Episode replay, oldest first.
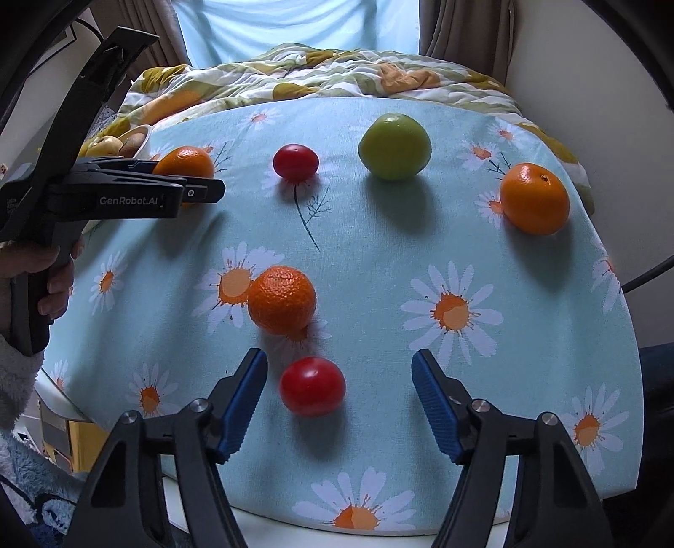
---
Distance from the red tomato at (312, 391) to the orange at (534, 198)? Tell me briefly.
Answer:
Close to 17.7 cm.
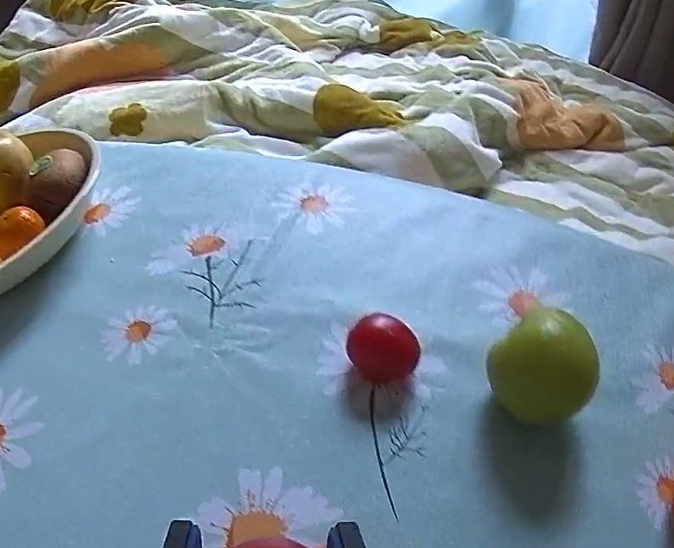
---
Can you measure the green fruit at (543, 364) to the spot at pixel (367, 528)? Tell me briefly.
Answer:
Close to 10.1 cm.
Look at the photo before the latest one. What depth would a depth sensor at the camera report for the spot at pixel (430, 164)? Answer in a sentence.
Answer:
The spot at pixel (430, 164) sits about 19.2 cm away.
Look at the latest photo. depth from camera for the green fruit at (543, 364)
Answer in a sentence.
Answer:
It's about 20.6 cm away.
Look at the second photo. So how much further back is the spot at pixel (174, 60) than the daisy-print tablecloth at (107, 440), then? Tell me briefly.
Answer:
Roughly 69.7 cm.
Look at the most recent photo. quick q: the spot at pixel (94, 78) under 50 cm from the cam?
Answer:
No.
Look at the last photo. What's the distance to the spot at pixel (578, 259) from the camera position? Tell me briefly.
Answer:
Close to 31.7 cm.
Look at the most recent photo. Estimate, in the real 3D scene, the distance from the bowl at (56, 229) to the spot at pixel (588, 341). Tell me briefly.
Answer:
Close to 29.1 cm.
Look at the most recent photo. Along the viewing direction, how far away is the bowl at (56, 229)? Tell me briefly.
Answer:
28.1 cm, roughly.
